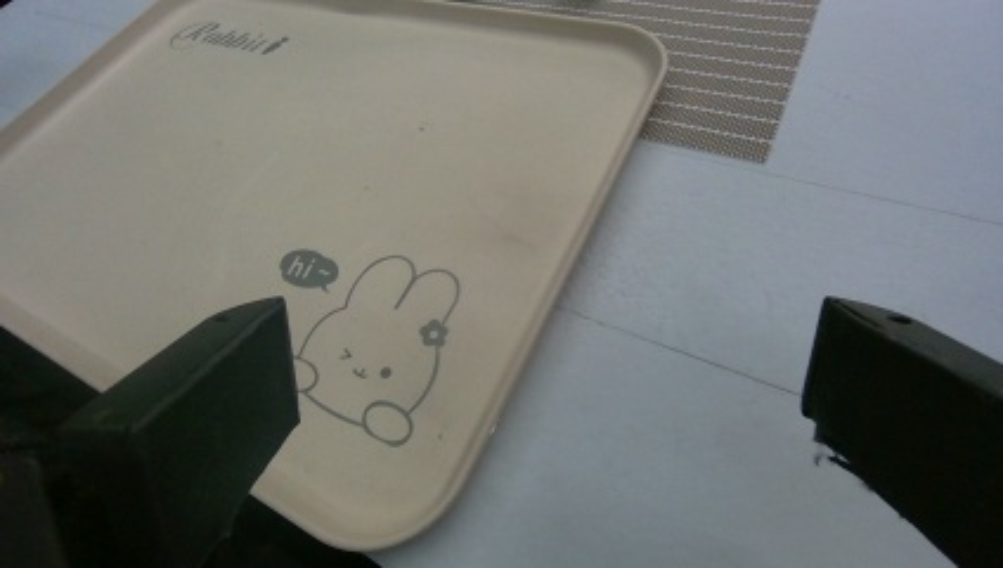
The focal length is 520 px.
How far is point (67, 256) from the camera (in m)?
0.268
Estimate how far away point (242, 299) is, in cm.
23.3
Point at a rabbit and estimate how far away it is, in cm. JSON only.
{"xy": [370, 351], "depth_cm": 20.7}
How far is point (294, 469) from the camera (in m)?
0.186
